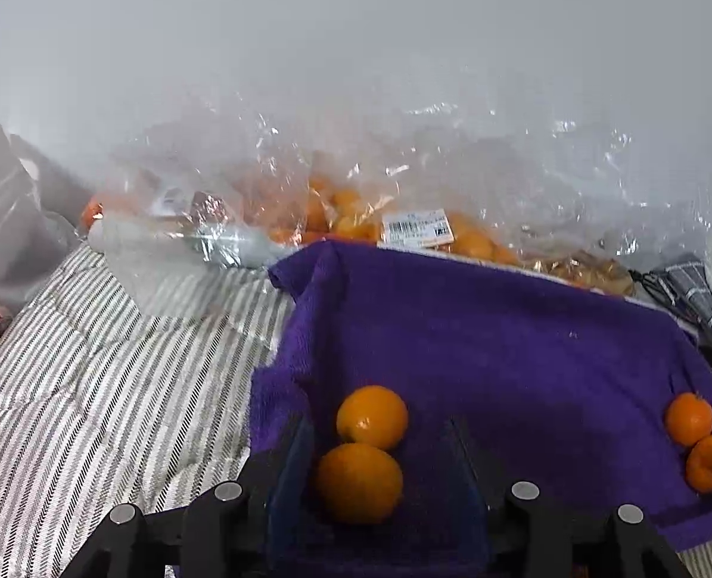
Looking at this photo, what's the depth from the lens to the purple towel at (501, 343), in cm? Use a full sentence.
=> From where the picture was taken, the purple towel at (501, 343) is about 23 cm away.
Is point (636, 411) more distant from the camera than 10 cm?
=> Yes.
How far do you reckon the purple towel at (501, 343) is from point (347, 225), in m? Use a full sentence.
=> The distance of the purple towel at (501, 343) from point (347, 225) is about 0.15 m.
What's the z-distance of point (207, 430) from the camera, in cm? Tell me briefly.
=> In camera coordinates, point (207, 430) has a depth of 16 cm.
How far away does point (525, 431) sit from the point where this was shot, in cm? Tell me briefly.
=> The camera sees point (525, 431) at a depth of 18 cm.
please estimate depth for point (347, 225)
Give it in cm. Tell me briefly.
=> From the lens, point (347, 225) is about 30 cm away.
